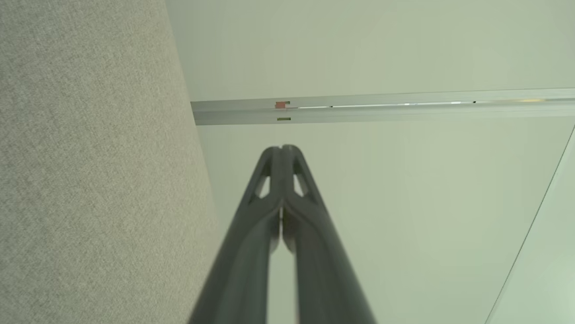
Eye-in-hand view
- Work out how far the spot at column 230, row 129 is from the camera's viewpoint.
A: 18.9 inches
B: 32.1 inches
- B
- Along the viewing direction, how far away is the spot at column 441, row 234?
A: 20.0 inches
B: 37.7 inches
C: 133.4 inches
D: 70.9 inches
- B
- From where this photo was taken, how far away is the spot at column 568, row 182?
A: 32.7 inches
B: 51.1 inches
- A
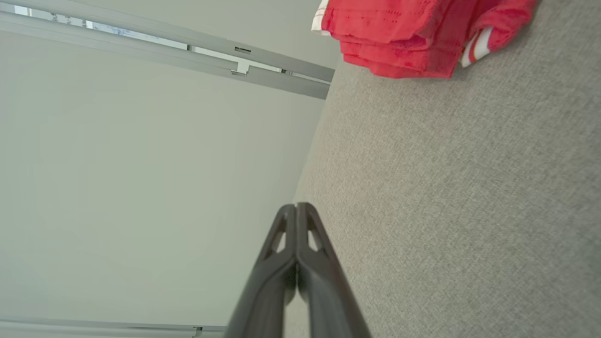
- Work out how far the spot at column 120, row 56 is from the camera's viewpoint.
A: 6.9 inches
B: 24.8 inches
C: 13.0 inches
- B
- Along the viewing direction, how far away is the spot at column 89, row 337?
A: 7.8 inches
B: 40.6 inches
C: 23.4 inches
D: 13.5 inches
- B
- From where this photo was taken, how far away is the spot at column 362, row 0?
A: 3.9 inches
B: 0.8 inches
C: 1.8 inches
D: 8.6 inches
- D
